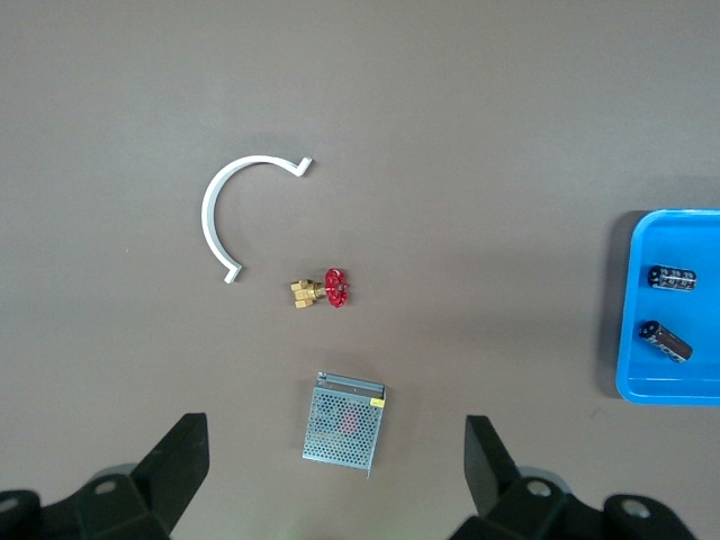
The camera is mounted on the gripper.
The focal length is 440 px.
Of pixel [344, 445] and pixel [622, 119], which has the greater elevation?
Pixel [344, 445] is higher.
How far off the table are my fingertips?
The tips are 44.3 centimeters up.
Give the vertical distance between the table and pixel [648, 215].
It's 3.1 centimeters up.
